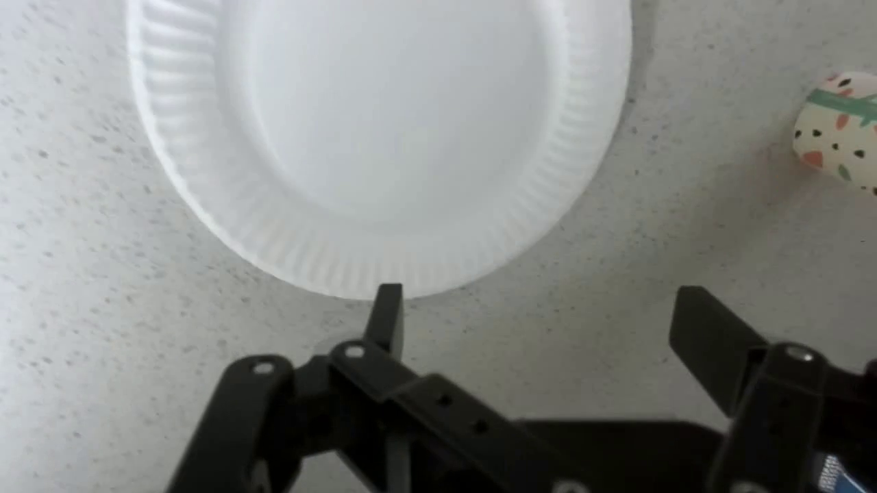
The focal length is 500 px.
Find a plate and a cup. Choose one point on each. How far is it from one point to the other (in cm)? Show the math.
Plate: at (384, 136), depth: about 25.1 cm
Cup: at (839, 133), depth: about 29.3 cm
Gap in the image plane: about 26.1 cm
Depth gap = 29.3 - 25.1 = 4.2 cm
Straight-line distance = sqrt(gap in the image plane^2 + depth gap^2) = sqrt(26.1^2 + 4.2^2) = 26.4 cm
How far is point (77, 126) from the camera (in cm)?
21.3
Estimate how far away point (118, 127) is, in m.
0.218
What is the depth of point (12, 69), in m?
0.197
